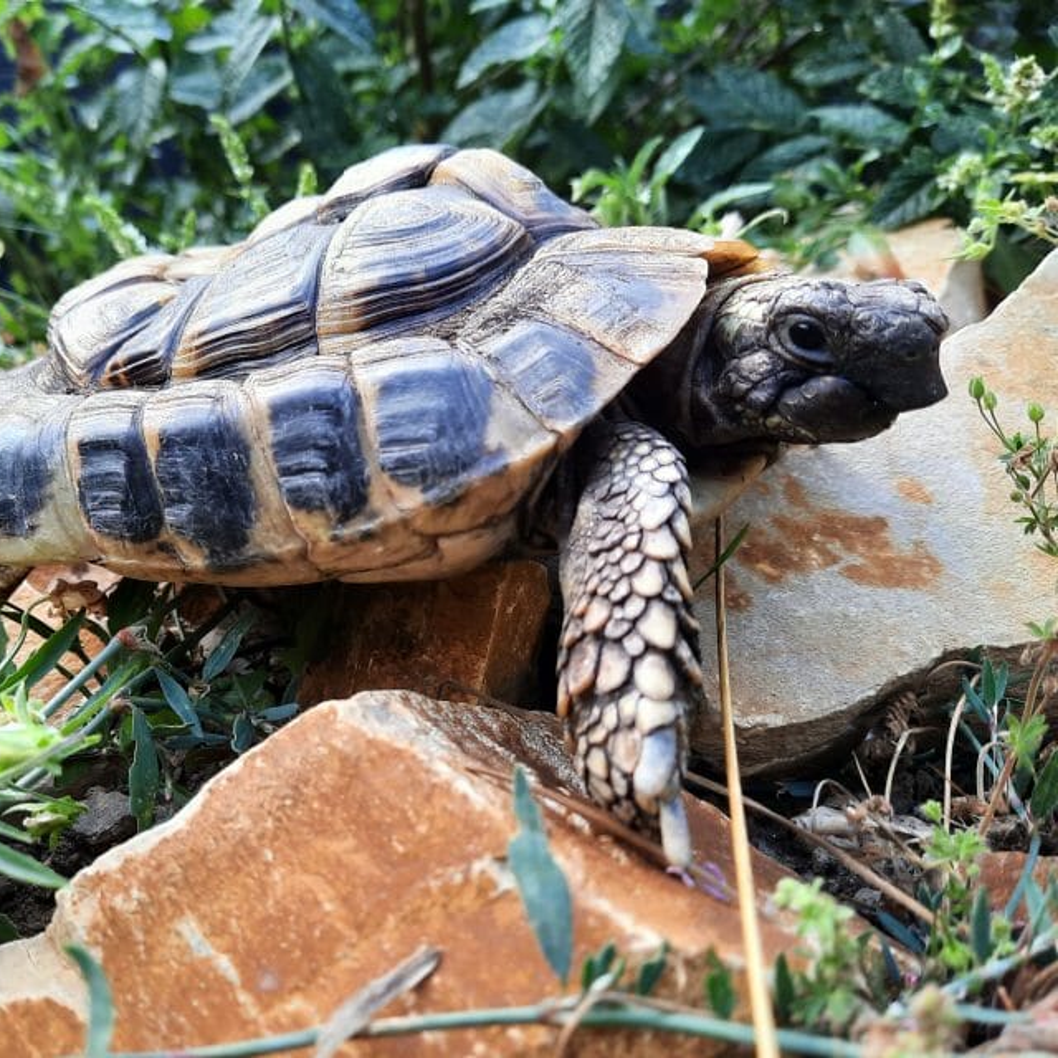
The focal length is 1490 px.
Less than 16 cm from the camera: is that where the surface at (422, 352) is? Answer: no
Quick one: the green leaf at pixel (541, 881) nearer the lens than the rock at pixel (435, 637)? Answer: yes
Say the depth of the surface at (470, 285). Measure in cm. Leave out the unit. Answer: 31.2
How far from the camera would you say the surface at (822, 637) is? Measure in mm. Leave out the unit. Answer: 319
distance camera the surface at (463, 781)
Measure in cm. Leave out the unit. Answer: 24.3
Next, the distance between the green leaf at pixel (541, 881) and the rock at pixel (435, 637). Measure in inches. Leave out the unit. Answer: 3.9
